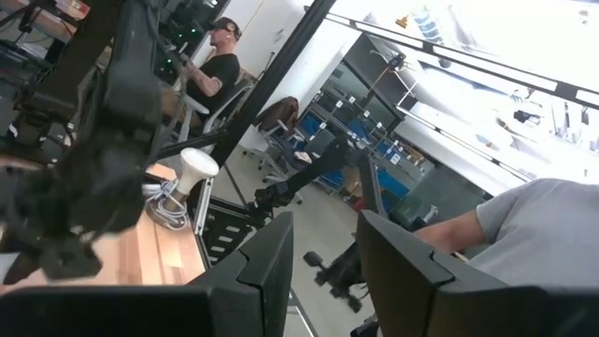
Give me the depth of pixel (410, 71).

Roughly 204.7 inches

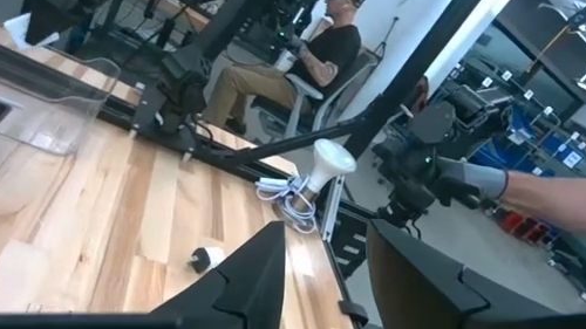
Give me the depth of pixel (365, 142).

Roughly 31.9 inches

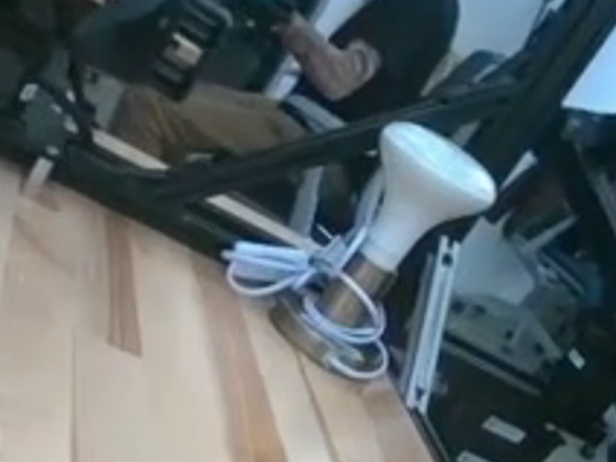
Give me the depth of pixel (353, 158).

Roughly 29.9 inches

